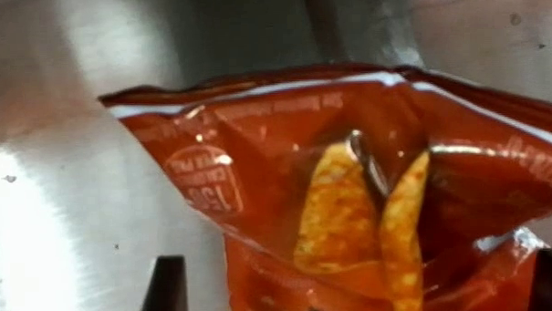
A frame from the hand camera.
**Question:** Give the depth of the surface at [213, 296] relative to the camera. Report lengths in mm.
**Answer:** about 210mm

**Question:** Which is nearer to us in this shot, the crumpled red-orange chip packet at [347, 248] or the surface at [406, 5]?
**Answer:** the crumpled red-orange chip packet at [347, 248]

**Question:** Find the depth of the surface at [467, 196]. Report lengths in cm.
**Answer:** about 15.5cm

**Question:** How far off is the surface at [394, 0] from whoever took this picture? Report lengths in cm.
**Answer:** about 20.3cm

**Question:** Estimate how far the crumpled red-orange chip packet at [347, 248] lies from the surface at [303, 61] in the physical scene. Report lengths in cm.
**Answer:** about 6.8cm

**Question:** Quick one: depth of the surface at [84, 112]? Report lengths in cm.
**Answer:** about 20.3cm

